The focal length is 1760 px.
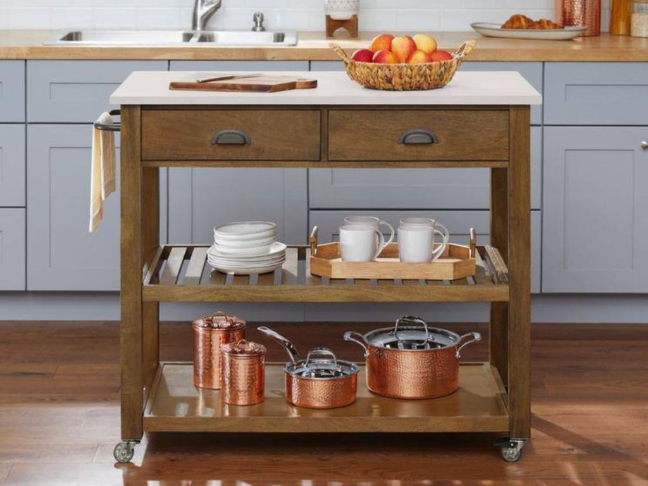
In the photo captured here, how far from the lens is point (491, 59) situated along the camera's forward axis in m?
5.94

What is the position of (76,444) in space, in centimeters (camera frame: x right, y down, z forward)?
(-64, 52, 457)

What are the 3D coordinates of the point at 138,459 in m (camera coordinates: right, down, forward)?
(-0.47, 0.54, 4.43)

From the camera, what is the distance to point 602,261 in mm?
6197

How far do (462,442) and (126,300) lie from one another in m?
0.97

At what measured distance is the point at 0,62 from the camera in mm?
5980

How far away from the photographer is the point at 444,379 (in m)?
4.61

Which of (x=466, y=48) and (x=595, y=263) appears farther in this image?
(x=595, y=263)

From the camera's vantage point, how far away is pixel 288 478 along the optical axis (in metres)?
4.27

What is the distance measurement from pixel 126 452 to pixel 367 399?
647 millimetres

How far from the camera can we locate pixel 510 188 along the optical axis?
425 centimetres

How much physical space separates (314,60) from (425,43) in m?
1.60

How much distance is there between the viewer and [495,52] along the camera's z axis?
5.92 meters

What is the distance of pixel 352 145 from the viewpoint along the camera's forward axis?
4.24 meters

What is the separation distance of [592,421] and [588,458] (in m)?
0.39

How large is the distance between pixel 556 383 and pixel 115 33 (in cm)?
247

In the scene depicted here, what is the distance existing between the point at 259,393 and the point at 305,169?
5.73ft

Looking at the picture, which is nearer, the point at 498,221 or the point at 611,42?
the point at 498,221

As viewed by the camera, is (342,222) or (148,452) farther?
(342,222)

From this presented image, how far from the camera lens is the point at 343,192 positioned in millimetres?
6103

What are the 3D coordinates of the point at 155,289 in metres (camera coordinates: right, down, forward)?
(-0.41, 0.11, 4.33)
